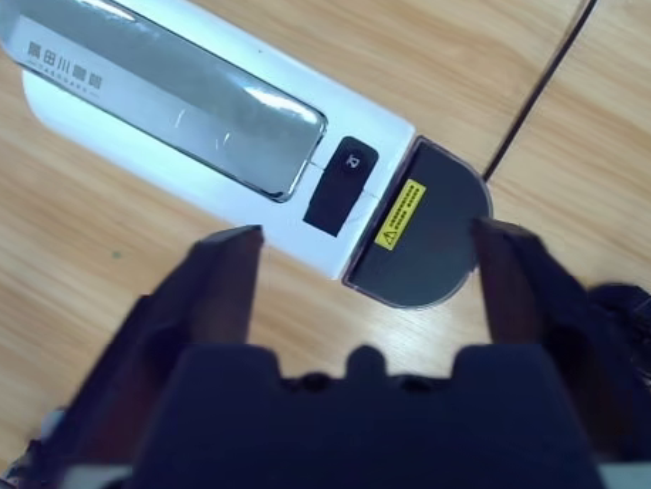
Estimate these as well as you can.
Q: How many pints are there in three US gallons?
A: 24 US pints
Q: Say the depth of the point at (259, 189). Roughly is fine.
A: 22 centimeters.
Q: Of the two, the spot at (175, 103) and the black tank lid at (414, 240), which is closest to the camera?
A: The spot at (175, 103).
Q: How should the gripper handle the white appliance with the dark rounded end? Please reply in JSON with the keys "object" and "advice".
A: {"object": "white appliance with a dark rounded end", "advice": "Approach slowly, avoid pulling on any cable, and do not press hard on the glossy panel."}
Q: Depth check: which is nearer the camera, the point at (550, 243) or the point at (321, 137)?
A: The point at (321, 137).
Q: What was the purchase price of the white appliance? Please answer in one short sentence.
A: The purchase price cannot be determined from the photo.
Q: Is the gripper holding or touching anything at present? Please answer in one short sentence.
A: The gripper does not appear to be holding or touching anything.
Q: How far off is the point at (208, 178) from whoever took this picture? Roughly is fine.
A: 22 centimeters.
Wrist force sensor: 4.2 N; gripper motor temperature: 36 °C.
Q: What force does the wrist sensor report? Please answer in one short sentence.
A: The wrist sensor reports a force of 4.2 N.
